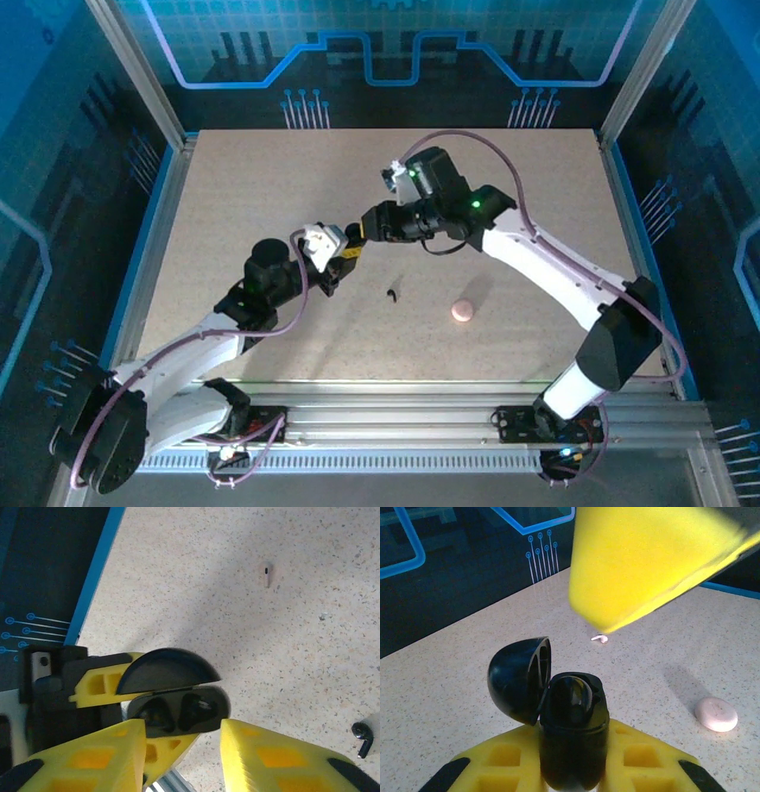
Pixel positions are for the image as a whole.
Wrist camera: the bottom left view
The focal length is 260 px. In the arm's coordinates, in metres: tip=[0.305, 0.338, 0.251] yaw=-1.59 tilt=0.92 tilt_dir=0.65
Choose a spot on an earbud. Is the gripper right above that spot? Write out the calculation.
Earbud: at (363, 737)
Where the gripper would land: (220, 724)
Gap right in the picture ≈ 0.031 m
Gap up in the picture ≈ -0.030 m
Picture right, in the arm's axes = (cos(yaw), sin(yaw)) = (cos(-1.59), sin(-1.59)) = (-0.019, -1.000)
Picture up, in the arm's axes = (-sin(yaw), cos(yaw)) = (1.000, -0.019)
Move = gap right × picture right + gap up × picture up = 0.031 × (-0.019, -1.000) + (-0.030) × (1.000, -0.019) = (-0.031, -0.030) m
Target = tip + move = (0.305, 0.338) + (-0.031, -0.030) = (0.274, 0.308) m
Length of the move = √((-0.031)² + (-0.030)²) = 0.043 m
Lined up (within 0.02 m)? 0.043 ≥ 0.02, so no
